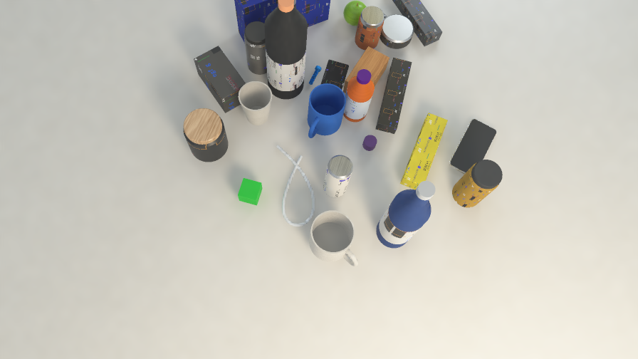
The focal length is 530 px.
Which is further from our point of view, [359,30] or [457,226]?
[359,30]

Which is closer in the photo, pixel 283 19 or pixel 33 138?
pixel 283 19

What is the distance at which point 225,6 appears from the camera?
4.447 feet

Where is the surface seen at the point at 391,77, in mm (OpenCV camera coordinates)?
(175, -246, 1274)

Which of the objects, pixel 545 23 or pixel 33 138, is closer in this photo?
pixel 33 138

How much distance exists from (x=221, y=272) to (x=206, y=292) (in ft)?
0.165

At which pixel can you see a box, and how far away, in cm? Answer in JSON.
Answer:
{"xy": [424, 151], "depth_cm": 120.9}

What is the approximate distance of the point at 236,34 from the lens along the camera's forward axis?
132.9 centimetres

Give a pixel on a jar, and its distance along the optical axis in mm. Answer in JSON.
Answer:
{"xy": [206, 134], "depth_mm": 1110}

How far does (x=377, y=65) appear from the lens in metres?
1.260

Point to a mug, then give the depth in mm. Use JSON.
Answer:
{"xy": [332, 237], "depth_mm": 1164}

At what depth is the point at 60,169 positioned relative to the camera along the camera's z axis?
1183 millimetres

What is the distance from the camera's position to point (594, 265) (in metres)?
1.183

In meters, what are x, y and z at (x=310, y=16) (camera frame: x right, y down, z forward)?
(-0.022, -0.406, 1.308)

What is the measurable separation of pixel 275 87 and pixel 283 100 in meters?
0.048

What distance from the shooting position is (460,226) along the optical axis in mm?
1194

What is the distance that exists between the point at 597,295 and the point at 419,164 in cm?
48.2

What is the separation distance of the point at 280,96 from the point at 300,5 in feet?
0.724

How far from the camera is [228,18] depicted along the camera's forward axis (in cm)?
134.3

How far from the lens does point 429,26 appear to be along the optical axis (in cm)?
132.8
